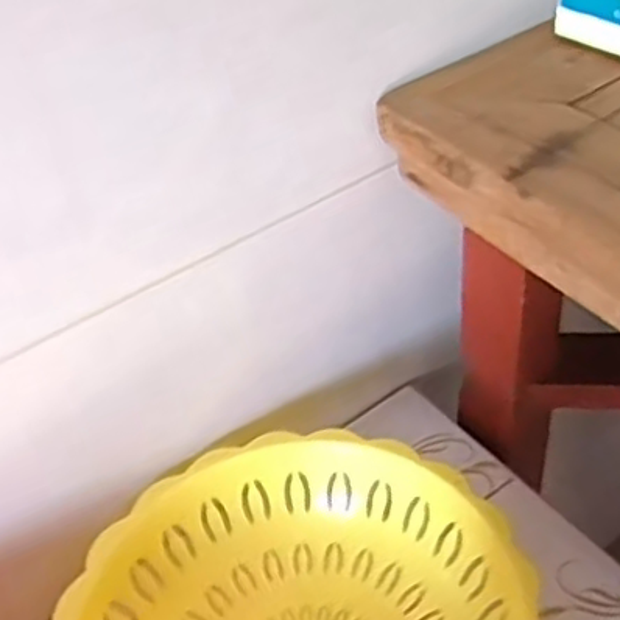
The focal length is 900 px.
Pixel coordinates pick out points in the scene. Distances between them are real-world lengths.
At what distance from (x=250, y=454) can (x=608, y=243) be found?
0.277 m

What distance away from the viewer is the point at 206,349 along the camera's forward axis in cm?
67.8

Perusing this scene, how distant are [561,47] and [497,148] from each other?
12.5cm

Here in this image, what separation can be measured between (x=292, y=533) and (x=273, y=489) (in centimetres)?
3.0

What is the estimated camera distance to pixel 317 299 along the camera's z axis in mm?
668

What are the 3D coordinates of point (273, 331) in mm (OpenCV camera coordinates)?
(-26, 15, 674)

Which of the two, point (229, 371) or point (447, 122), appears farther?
point (229, 371)

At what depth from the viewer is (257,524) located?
0.584 m

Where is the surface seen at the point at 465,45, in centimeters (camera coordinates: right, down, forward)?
(10.0, -17.2, 57.0)

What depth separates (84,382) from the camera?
2.246 feet

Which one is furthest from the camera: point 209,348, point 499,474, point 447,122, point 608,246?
point 209,348

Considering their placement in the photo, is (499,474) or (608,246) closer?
(608,246)

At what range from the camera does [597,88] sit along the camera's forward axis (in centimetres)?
49.0

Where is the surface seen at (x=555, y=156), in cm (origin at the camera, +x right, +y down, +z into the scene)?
(12.5, -7.8, 44.7)

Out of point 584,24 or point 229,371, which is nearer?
point 584,24

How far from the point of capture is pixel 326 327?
0.672 m

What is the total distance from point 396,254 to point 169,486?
22.2cm

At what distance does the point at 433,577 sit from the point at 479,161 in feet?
0.840

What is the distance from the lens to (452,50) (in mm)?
577

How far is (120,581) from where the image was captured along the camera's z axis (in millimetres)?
536

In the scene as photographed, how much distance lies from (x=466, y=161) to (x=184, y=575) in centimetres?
30.2

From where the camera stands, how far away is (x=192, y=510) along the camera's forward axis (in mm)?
569

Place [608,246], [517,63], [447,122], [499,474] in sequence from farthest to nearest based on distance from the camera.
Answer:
[499,474]
[517,63]
[447,122]
[608,246]
